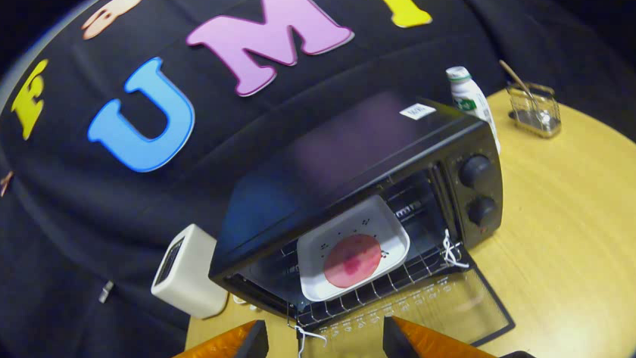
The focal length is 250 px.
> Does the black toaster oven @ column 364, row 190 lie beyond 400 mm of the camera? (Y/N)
N
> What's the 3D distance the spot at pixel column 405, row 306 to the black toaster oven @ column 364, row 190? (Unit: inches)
About 7.8 in apart.
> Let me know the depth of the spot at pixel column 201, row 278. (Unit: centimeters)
42.3 cm from the camera.
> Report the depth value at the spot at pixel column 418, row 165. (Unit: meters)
It's 0.192 m away.
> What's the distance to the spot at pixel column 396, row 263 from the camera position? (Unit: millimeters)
I'd say 235 mm.
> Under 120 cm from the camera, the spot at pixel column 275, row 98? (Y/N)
Y
